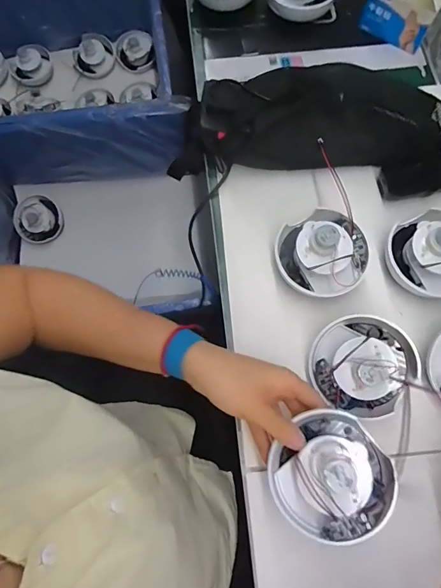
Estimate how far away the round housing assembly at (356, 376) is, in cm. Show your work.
Edges: (307, 367), (422, 367)
Real span ≈ 11.9 cm
Span in the image = 422 - 307 = 115 px
Focal length ≈ 390 px
Distance = focal length * real span / span in the image = 390 * 11.9 / 115 = 40.4 cm
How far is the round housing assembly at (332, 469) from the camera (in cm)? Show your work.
Edges: (333, 409), (333, 546)
Real span ≈ 12.2 cm
Span in the image = 546 - 409 = 137 px
Distance = focal length * real span / span in the image = 390 * 12.2 / 137 = 34.7 cm
